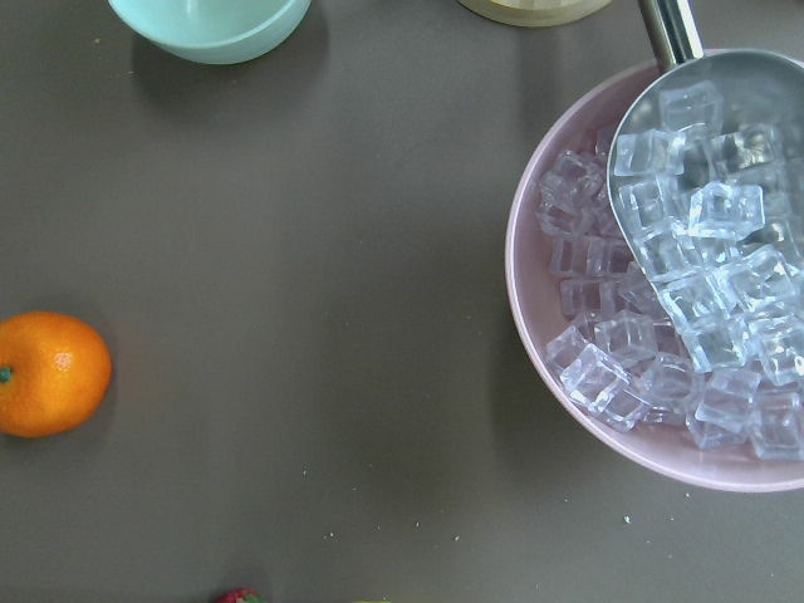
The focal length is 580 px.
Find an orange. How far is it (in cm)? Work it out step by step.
Position in the image: (54, 357)
Edge pixels: (55, 313), (55, 432)
Apparent size = 432 - 313 = 119 px
Actual size ≈ 6.9 cm
Distance = focal length · actual size / apparent size = 580 · 6.9 / 119 = 33.6 cm
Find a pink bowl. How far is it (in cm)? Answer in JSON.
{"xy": [666, 451], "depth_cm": 28.3}
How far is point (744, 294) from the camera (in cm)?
26.1
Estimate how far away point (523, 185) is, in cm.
26.5
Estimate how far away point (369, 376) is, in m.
0.358
